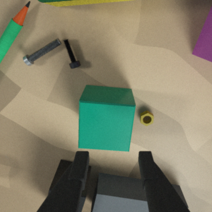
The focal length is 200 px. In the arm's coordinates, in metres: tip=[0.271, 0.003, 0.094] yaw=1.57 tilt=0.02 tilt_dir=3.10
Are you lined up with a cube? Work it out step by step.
Cube: at (106, 118)
Going straight down, the gripper lands at: (114, 135)
Gap right in the image ≈ -0.006 m
Gap up in the image ≈ 0.015 m
Image right, in the arm's axes = (cos(yaw), sin(yaw)) = (cos(1.57), sin(1.57)) = (0.001, 1.000)
Image up, in the arm's axes = (-sin(yaw), cos(yaw)) = (-1.000, 0.001)
Move = gap right · image right + gap up · image up = -0.006 · (0.001, 1.000) + 0.015 · (-1.000, 0.001) = (-0.015, -0.006) m
Target = tip + move = (0.271, 0.003) + (-0.015, -0.006) = (0.256, -0.003) m
Length of the move = √((-0.015)² + (-0.006)²) = 0.016 m
Lined up (within 0.02 m)? 0.016 < 0.02, so yes
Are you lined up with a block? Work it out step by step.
Block: at (121, 197)
Going straight down, the gripper lands at: (114, 135)
Gap right in the image ≈ 0.009 m
Gap up in the image ≈ -0.082 m
Image right, in the arm's axes = (cos(yaw), sin(yaw)) = (cos(1.57), sin(1.57)) = (0.001, 1.000)
Image up, in the arm's axes = (-sin(yaw), cos(yaw)) = (-1.000, 0.001)
Move = gap right · image right + gap up · image up = 0.009 · (0.001, 1.000) + (-0.082) · (-1.000, 0.001) = (0.082, 0.009) m
Target = tip + move = (0.271, 0.003) + (0.082, 0.009) = (0.353, 0.012) m
Length of the move = √(0.082² + 0.009²) = 0.082 m
Lined up (within 0.02 m)? 0.082 ≥ 0.02, so no
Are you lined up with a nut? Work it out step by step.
Nut: at (148, 121)
Going straight down, the gripper lands at: (114, 135)
Gap right in the image ≈ 0.036 m
Gap up in the image ≈ -0.008 m (as if seen from straight overhead; perspective puts the point's pixel above the landing spot)
Image right, in the arm's axes = (cos(yaw), sin(yaw)) = (cos(1.57), sin(1.57)) = (0.001, 1.000)
Image up, in the arm's axes = (-sin(yaw), cos(yaw)) = (-1.000, 0.001)
Move = gap right · image right + gap up · image up = 0.036 · (0.001, 1.000) + (-0.008) · (-1.000, 0.001) = (0.008, 0.036) m
Target = tip + move = (0.271, 0.003) + (0.008, 0.036) = (0.279, 0.039) m
Length of the move = √(0.008² + 0.036²) = 0.037 m
Lined up (within 0.02 m)? 0.037 ≥ 0.02, so no
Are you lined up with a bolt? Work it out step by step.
Bolt: at (71, 55)
Going straight down, the gripper lands at: (114, 135)
Gap right in the image ≈ -0.036 m
Gap up in the image ≈ 0.057 m
Image right, in the arm's axes = (cos(yaw), sin(yaw)) = (cos(1.57), sin(1.57)) = (0.001, 1.000)
Image up, in the arm's axes = (-sin(yaw), cos(yaw)) = (-1.000, 0.001)
Move = gap right · image right + gap up · image up = -0.036 · (0.001, 1.000) + 0.057 · (-1.000, 0.001) = (-0.057, -0.036) m
Target = tip + move = (0.271, 0.003) + (-0.057, -0.036) = (0.214, -0.033) m
Length of the move = √((-0.057)² + (-0.036)²) = 0.067 m
Lined up (within 0.02 m)? 0.067 ≥ 0.02, so no
